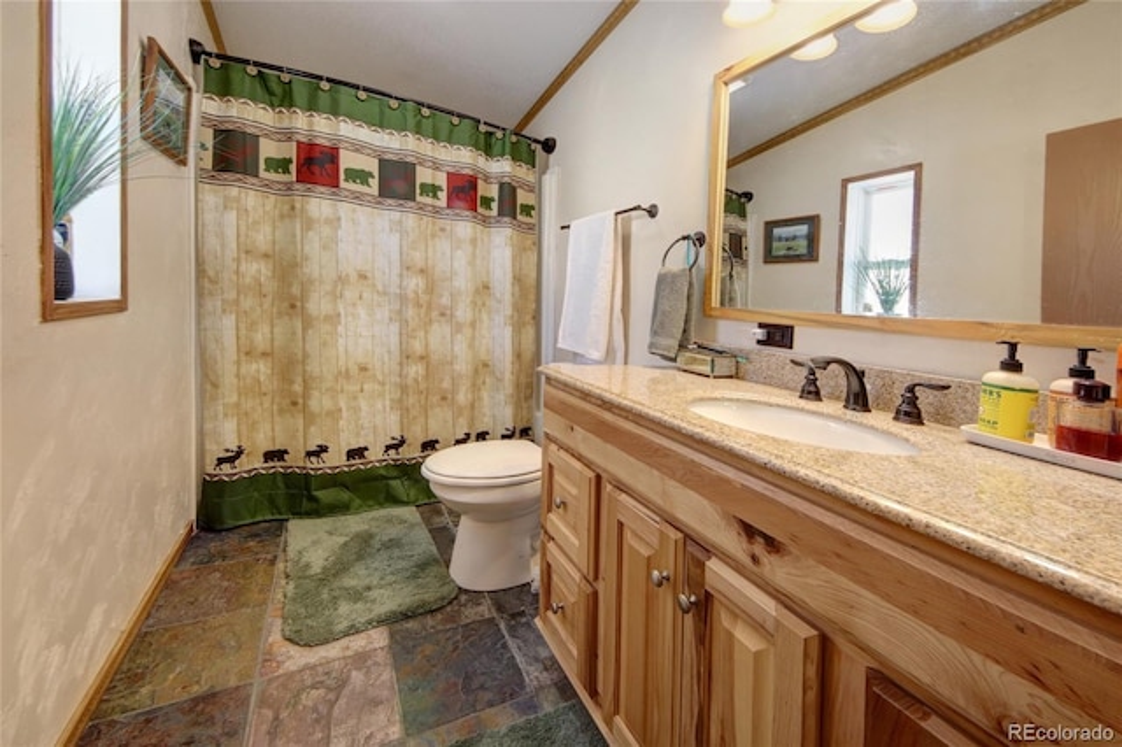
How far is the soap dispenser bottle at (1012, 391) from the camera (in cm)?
75.5
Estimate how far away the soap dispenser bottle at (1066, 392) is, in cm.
71.2
